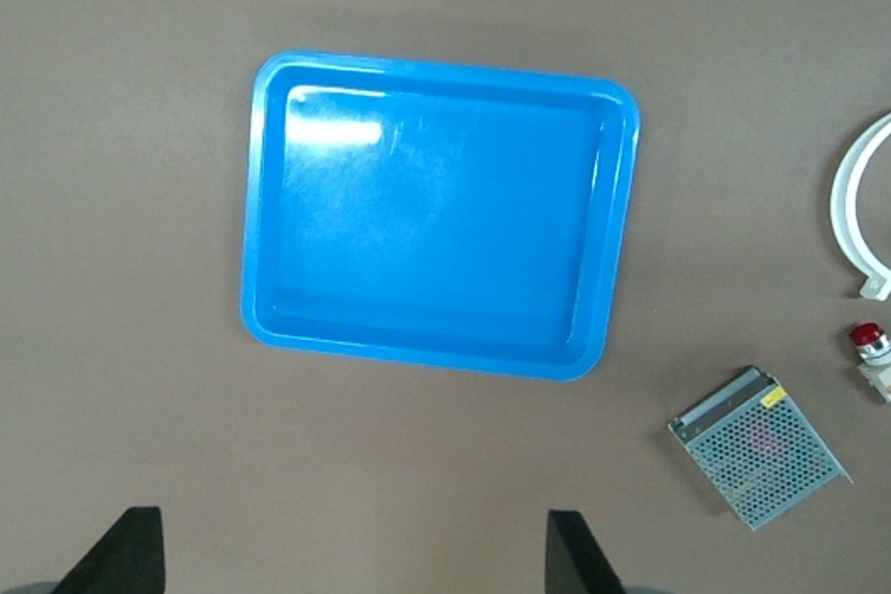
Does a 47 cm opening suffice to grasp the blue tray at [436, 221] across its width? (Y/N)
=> Y
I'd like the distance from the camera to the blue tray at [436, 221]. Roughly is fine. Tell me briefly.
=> Approximately 60 cm.
